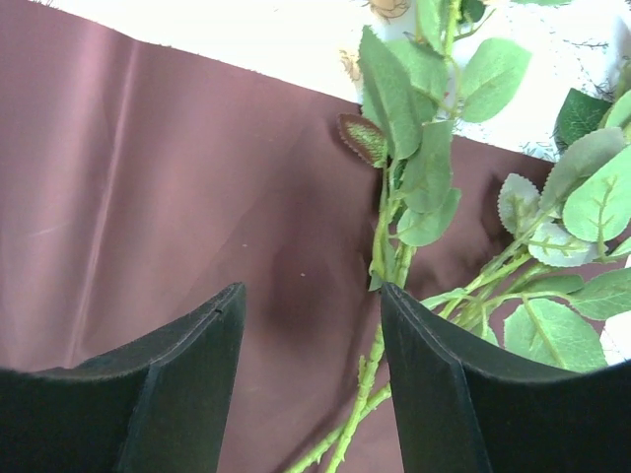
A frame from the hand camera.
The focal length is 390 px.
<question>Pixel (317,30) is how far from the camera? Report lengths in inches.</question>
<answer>around 7.3 inches</answer>
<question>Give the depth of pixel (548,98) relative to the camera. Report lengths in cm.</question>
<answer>around 18.9 centimeters</answer>
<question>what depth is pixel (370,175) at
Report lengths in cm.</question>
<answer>around 19.0 centimeters</answer>
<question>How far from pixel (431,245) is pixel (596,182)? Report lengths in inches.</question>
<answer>around 2.9 inches</answer>
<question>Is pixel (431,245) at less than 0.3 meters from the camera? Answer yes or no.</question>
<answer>yes</answer>
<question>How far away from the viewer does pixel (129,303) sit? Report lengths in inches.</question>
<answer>around 7.6 inches</answer>
